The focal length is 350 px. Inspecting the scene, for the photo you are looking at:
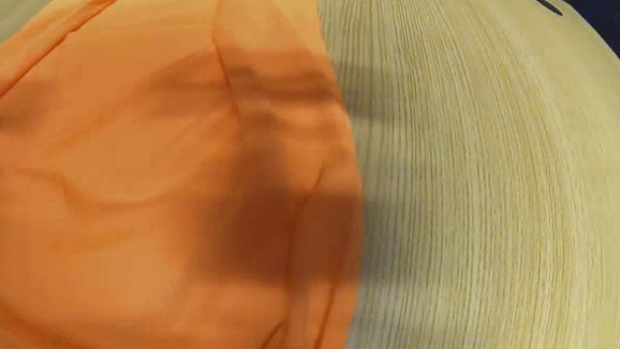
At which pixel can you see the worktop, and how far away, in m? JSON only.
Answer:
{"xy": [510, 213], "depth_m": 0.180}

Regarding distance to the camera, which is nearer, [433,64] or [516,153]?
[516,153]

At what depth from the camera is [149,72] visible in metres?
0.185

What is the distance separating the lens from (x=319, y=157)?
0.552 feet

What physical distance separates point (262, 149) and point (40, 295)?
0.453ft

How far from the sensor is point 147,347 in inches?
4.58

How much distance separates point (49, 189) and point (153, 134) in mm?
67

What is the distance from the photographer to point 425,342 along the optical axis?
0.141m

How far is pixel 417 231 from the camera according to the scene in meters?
0.167

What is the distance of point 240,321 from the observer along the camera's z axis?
0.128 m

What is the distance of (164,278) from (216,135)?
83mm

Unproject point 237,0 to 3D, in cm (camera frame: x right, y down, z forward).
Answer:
(-4.6, -15.4, 22.8)

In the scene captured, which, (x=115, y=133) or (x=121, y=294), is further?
(x=115, y=133)

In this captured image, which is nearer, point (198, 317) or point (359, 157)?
point (198, 317)

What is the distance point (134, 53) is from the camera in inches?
7.68

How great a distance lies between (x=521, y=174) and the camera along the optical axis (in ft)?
0.640

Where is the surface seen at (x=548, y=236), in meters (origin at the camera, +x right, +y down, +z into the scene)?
(0.154, 0.031, 0.178)

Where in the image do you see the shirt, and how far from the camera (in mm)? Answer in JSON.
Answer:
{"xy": [126, 180], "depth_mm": 152}

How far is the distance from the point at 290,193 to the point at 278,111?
0.169 ft
